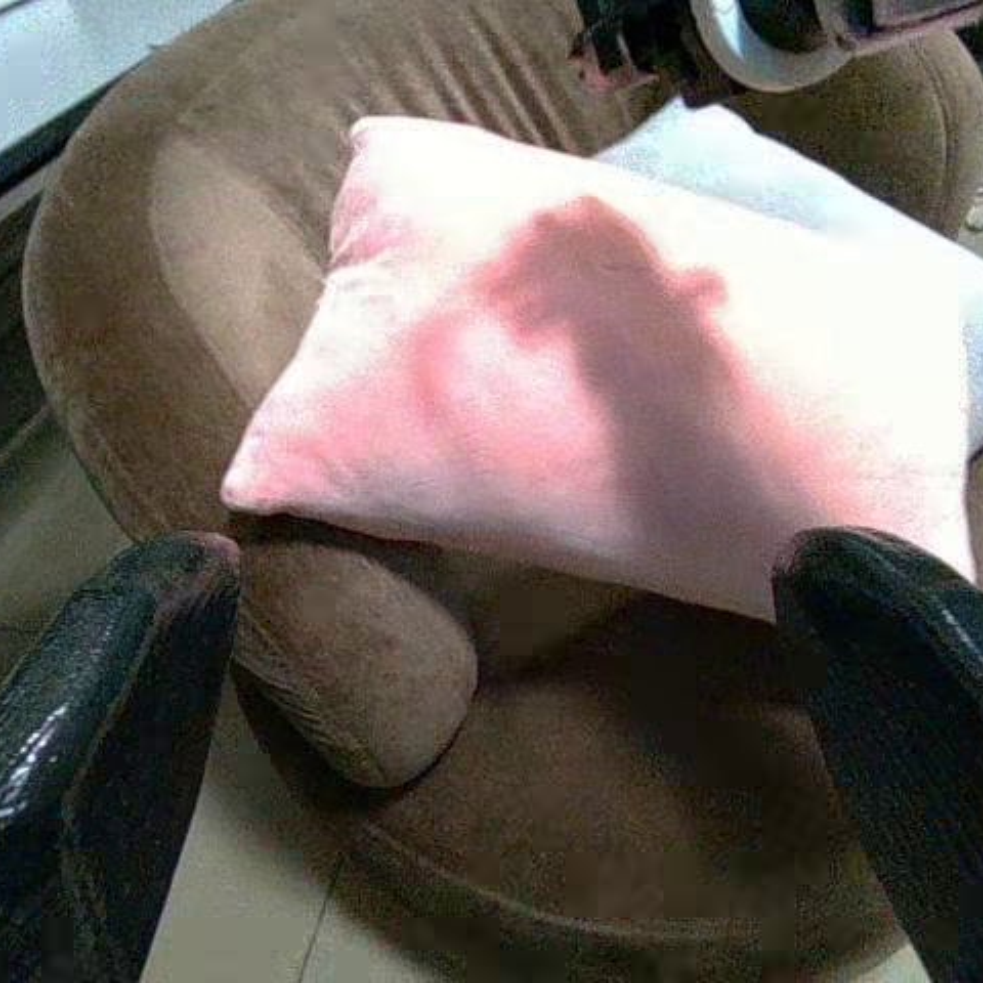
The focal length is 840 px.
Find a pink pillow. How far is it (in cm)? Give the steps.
Location: (596, 390)
Edges: (315, 310), (965, 444)
Apparent size = √((965 - 315)² + (444 - 310)²) = 664 px
Physical size ≈ 36.4 cm
Distance from the camera = focal length · physical size / apparent size = 840 · 36.4 / 664 = 46.0 cm
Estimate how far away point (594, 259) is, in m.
0.445
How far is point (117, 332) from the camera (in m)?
0.491
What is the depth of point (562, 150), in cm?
78.1
